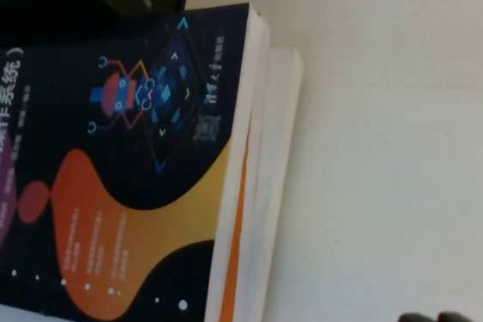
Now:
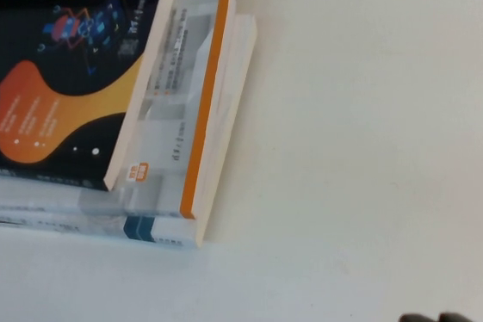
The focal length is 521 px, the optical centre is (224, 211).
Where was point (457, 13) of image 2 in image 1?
out of view
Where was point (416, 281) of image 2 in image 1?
out of view
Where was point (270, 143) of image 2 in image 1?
[332, 232]
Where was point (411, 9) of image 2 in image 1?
out of view
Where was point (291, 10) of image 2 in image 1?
[354, 17]
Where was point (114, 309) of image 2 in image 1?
out of view
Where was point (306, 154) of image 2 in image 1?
[383, 253]
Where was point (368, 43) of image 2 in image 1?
[473, 69]
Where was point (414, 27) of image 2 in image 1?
out of view
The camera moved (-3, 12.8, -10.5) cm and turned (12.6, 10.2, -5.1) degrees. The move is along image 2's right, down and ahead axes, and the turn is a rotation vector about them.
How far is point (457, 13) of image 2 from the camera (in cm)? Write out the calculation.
In image 1: out of view, so can't triangulate
Depth ≈ 39.5 cm
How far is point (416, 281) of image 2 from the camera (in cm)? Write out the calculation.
In image 1: out of view, so can't triangulate
Depth ≈ 32.2 cm
